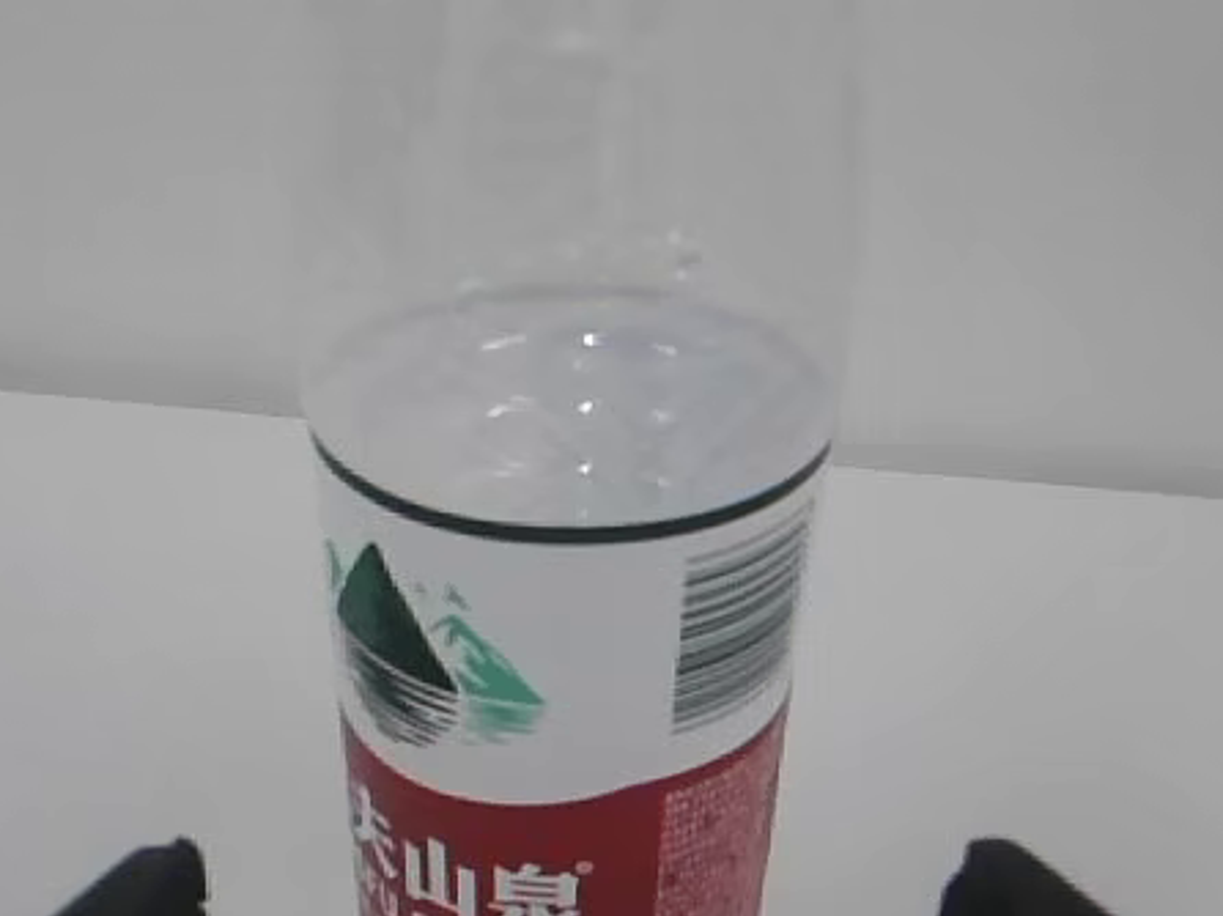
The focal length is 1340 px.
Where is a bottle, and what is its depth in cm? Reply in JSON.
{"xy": [579, 218], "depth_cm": 38.8}
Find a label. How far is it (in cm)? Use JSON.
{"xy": [566, 692], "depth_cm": 15.0}
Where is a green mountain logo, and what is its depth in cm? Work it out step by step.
Pixel: (440, 678)
Opposite edges: (337, 595), (497, 742)
Apparent span = sqrt((497 - 337)^2 + (742 - 595)^2) = 217 px
Actual span ≈ 2.6 cm
Distance = focal length * actual span / apparent span = 1340 * 2.6 / 217 = 16.1 cm
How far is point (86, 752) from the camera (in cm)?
29.7
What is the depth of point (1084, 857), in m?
0.28
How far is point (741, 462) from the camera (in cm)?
14.1
